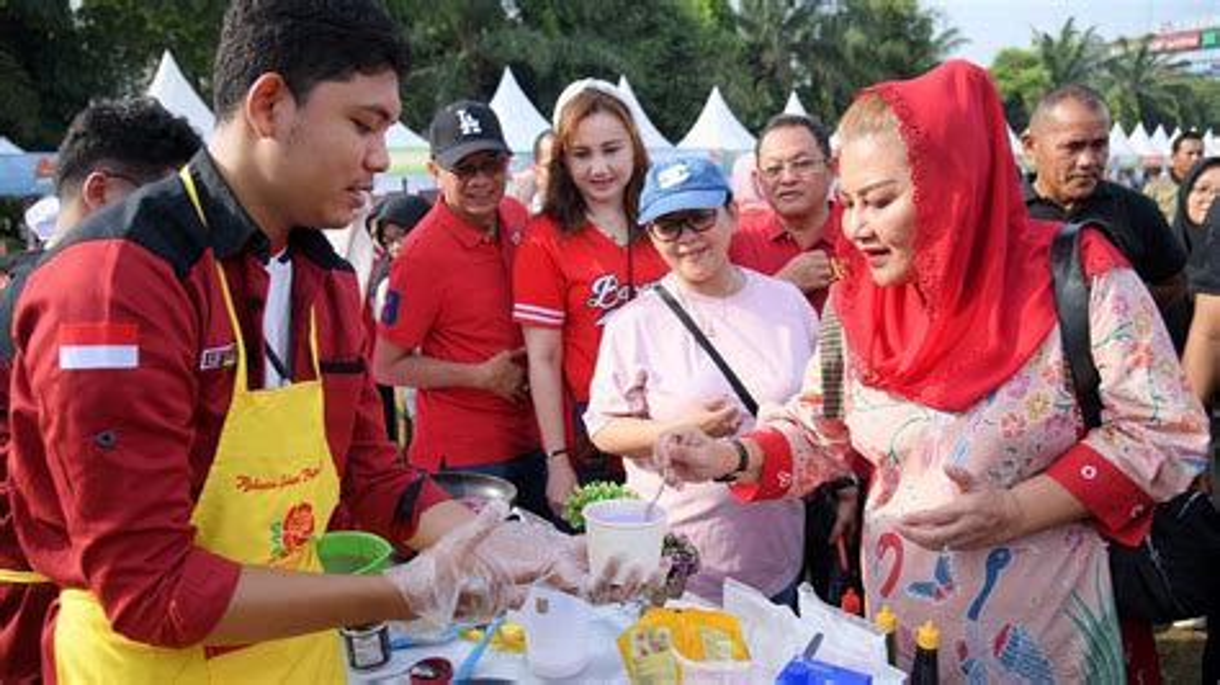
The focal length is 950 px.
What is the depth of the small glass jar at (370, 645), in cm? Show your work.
Edges: (345, 647), (391, 647)
True size ≈ 9.2 cm
Size in the image = 391 − 345 = 46 px
Depth = focal length × true size ÷ size in the image = 950 × 9.2 ÷ 46 = 190.0 cm
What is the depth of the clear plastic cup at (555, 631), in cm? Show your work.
Edges: (555, 589), (555, 678)
True size ≈ 17.3 cm
Size in the image = 678 − 589 = 89 px
Depth = focal length × true size ÷ size in the image = 950 × 17.3 ÷ 89 = 184.7 cm
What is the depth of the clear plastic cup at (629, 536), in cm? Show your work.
Edges: (585, 532), (666, 532)
True size ≈ 13.7 cm
Size in the image = 666 − 585 = 81 px
Depth = focal length × true size ÷ size in the image = 950 × 13.7 ÷ 81 = 160.7 cm
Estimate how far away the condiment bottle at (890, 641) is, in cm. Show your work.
Edges: (887, 607), (889, 664)
True size ≈ 10.4 cm
Size in the image = √((889 − 887)² + (664 − 607)²) = 57 px
Depth = focal length × true size ÷ size in the image = 950 × 10.4 ÷ 57 = 173.3 cm
